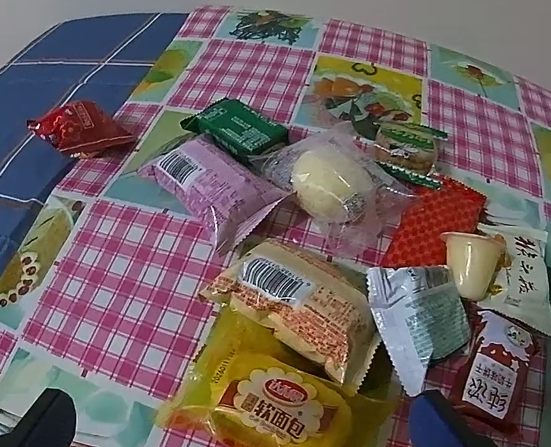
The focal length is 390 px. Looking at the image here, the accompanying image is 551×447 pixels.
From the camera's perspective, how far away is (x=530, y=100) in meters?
0.392

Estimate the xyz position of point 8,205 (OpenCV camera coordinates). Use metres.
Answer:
(-0.236, -0.024, 0.294)

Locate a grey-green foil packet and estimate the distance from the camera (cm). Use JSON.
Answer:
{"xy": [419, 321], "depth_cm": 18.7}

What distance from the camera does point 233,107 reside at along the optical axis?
0.324m

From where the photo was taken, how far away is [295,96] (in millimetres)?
370

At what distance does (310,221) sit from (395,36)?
303mm

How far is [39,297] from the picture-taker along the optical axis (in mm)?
242

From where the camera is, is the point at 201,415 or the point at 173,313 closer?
the point at 201,415

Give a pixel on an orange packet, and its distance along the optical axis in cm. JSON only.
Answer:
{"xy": [294, 308], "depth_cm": 19.9}

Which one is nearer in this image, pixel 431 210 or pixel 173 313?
pixel 173 313

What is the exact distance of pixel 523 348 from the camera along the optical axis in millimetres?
200

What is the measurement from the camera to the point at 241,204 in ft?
0.829

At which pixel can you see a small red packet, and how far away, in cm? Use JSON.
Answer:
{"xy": [80, 129], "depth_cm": 29.8}

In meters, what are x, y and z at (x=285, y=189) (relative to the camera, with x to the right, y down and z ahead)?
(0.007, -0.024, 0.272)

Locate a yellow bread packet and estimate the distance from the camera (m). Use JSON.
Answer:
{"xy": [275, 417], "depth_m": 0.162}

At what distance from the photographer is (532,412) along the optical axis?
0.199m

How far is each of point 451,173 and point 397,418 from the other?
0.214m

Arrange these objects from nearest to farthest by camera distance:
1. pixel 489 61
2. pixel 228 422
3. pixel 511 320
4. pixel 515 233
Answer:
pixel 228 422 → pixel 511 320 → pixel 515 233 → pixel 489 61

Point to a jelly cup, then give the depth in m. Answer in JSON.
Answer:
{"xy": [470, 260], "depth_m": 0.227}

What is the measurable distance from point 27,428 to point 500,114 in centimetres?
46.2

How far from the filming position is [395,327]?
0.636ft

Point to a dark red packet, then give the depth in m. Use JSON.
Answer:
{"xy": [496, 375], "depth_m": 0.192}

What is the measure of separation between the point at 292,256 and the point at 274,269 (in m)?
0.017
